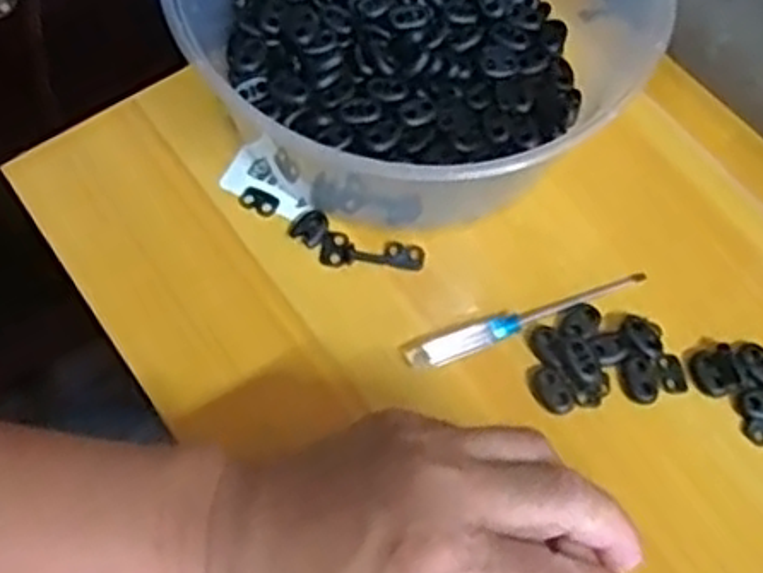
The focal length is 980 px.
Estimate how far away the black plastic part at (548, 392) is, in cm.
43.8
